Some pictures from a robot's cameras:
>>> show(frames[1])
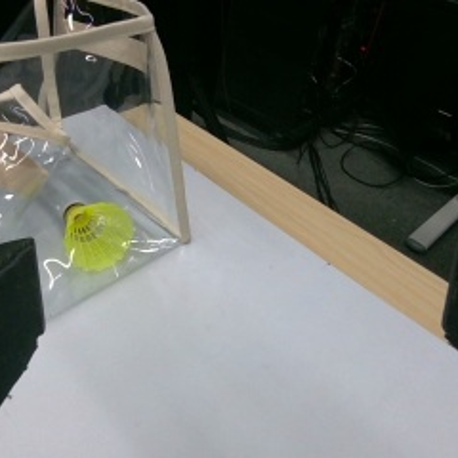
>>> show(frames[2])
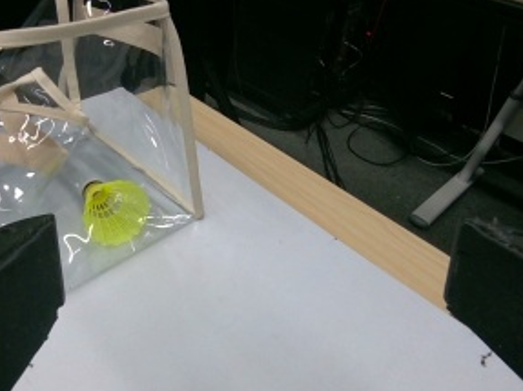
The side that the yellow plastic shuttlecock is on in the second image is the left.
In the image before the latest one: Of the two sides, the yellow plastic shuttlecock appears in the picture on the left.
